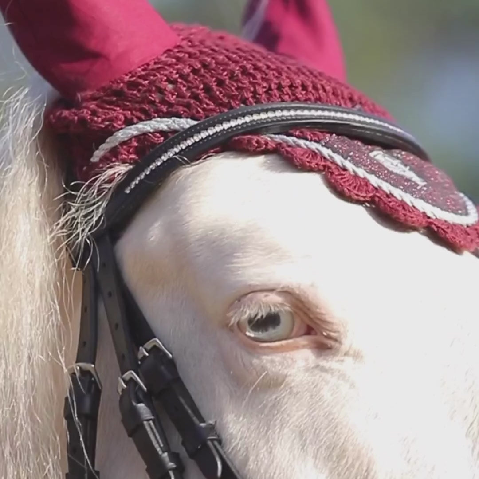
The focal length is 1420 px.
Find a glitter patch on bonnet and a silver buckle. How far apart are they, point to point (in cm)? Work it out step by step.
Glitter patch on bonnet: pixel (406, 180), depth ≈ 92.7 cm
Silver buckle: pixel (150, 346), depth ≈ 89.9 cm
Difference in the image plane ≈ 19.7 cm
Depth difference = 92.7 - 89.9 = 2.8 cm
Distance = sqrt(difference in the image plane^2 + depth difference^2) = sqrt(19.7^2 + 2.8^2) = 19.9 cm
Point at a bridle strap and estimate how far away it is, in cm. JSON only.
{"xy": [243, 126], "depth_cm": 92.3}
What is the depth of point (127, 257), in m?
0.931
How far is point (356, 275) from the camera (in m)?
0.866
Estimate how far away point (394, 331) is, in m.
0.857
